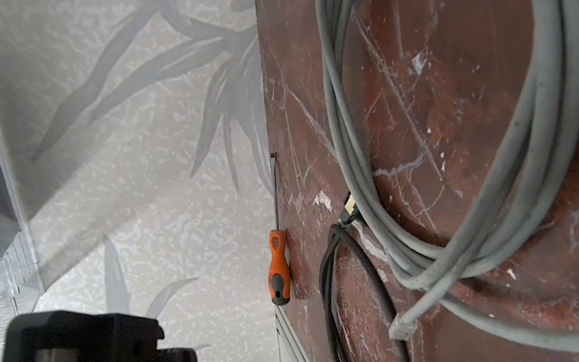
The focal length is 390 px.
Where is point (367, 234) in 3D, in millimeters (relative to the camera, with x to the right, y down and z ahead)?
(59, 39, 287)

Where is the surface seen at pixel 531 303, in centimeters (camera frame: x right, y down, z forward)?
(9.8, 4.6, 14.3)

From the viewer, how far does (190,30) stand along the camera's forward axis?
58.6 cm

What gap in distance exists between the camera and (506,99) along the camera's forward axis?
5.90 inches

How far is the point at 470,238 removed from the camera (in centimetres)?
14.6

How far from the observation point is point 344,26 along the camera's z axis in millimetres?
269

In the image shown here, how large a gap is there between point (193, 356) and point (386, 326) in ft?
0.518

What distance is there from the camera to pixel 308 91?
0.378m

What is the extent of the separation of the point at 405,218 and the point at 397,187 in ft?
0.062

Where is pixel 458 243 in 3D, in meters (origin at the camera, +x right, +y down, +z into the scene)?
(0.068, 0.024, 0.149)

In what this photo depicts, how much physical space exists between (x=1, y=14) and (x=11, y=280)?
296 mm

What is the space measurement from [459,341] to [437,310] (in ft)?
0.069

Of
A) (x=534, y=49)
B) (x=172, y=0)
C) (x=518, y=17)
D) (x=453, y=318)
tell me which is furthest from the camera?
(x=172, y=0)

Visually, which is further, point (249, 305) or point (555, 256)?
point (249, 305)

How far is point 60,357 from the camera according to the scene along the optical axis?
0.385 ft

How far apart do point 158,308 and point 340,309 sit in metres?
0.395

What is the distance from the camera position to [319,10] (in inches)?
10.26

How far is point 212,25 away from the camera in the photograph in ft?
1.939

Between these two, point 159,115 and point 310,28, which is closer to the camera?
point 310,28

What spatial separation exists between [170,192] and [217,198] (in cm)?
6.8

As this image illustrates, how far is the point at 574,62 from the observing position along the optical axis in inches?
4.38

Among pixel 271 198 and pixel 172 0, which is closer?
pixel 172 0

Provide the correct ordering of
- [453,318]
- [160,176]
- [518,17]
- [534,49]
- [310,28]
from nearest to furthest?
[534,49]
[518,17]
[453,318]
[310,28]
[160,176]
